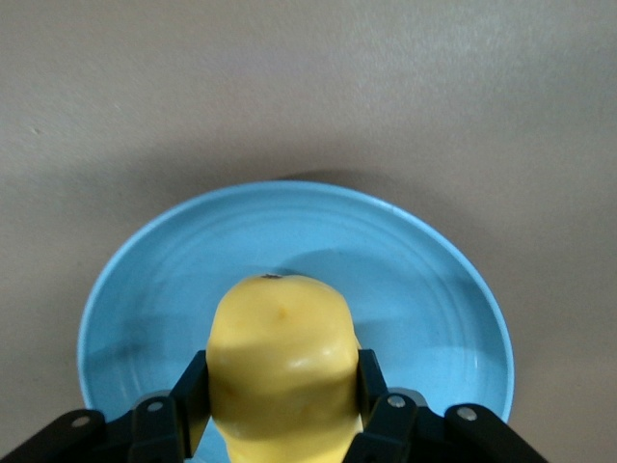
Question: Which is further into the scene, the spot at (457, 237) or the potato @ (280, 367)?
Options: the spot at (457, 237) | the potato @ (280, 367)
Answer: the spot at (457, 237)

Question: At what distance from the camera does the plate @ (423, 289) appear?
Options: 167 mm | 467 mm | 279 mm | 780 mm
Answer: 167 mm

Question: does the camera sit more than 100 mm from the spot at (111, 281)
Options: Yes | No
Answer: Yes

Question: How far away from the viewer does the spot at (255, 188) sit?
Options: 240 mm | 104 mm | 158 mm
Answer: 158 mm

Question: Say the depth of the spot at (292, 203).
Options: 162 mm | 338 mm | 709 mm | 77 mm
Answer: 162 mm

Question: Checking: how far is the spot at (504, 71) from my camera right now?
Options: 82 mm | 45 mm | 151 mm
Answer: 151 mm

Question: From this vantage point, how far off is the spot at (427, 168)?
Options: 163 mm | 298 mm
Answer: 163 mm

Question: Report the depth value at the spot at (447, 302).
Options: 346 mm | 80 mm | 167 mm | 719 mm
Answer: 167 mm

